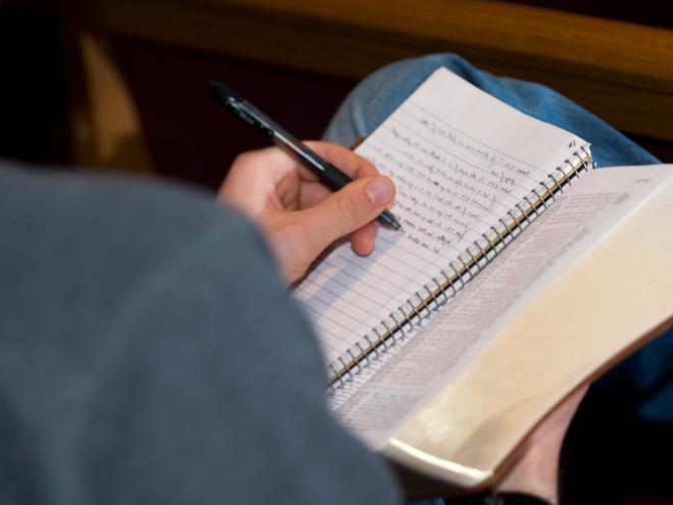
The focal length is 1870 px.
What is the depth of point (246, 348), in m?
0.696
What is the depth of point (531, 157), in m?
1.010
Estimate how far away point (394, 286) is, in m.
1.001
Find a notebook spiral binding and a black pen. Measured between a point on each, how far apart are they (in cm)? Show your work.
Notebook spiral binding: pixel (456, 273), depth ≈ 99.0 cm
Black pen: pixel (287, 143), depth ≈ 105.4 cm
Difference across the image ≈ 11.6 cm
Depth difference = 105.4 - 99.0 = 6.4 cm
Straight-line distance = √(difference across the image² + depth difference²) = √(11.6² + 6.4²) = 13.2 cm
